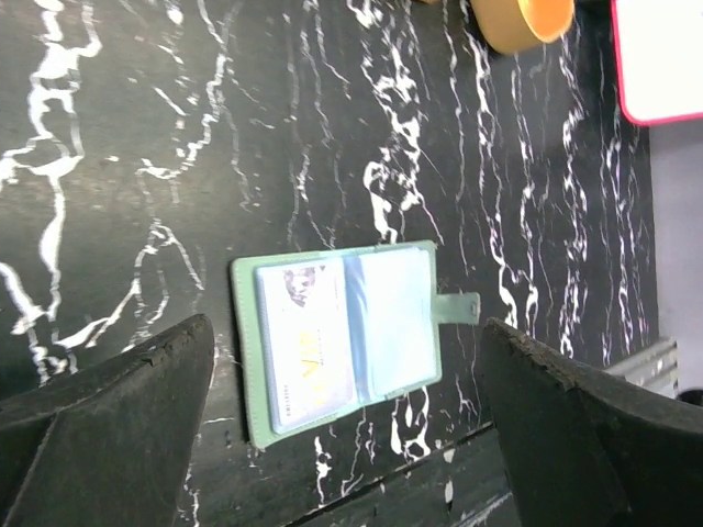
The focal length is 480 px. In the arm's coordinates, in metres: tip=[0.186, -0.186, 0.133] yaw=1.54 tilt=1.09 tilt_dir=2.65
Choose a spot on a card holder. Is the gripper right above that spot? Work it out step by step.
Card holder: at (343, 312)
Going straight down, the gripper lands at: (192, 309)
Offset right in the picture ≈ 0.090 m
Offset up in the picture ≈ -0.003 m
Picture right, in the arm's axes = (cos(yaw), sin(yaw)) = (cos(1.54), sin(1.54)) = (0.031, 1.000)
Picture up, in the arm's axes = (-sin(yaw), cos(yaw)) = (-1.000, 0.031)
Move = offset right × picture right + offset up × picture up = 0.090 × (0.031, 1.000) + (-0.003) × (-1.000, 0.031) = (0.006, 0.090) m
Target = tip + move = (0.186, -0.186) + (0.006, 0.090) = (0.192, -0.096) m
Distance to move = √(0.006² + 0.090²) = 0.090 m
Lined up (within 0.02 m)? 0.090 ≥ 0.02, so no
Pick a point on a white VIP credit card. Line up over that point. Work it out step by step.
White VIP credit card: at (301, 288)
Going straight down, the gripper lands at: (192, 309)
Offset right in the picture ≈ 0.060 m
Offset up in the picture ≈ 0.011 m
Picture right, in the arm's axes = (cos(yaw), sin(yaw)) = (cos(1.54), sin(1.54)) = (0.031, 1.000)
Picture up, in the arm's axes = (-sin(yaw), cos(yaw)) = (-1.000, 0.031)
Move = offset right × picture right + offset up × picture up = 0.060 × (0.031, 1.000) + 0.011 × (-1.000, 0.031) = (-0.009, 0.060) m
Target = tip + move = (0.186, -0.186) + (-0.009, 0.060) = (0.177, -0.126) m
Distance to move = √((-0.009)² + 0.060²) = 0.061 m
Already lined up (within 0.02 m)? 0.061 ≥ 0.02, so no
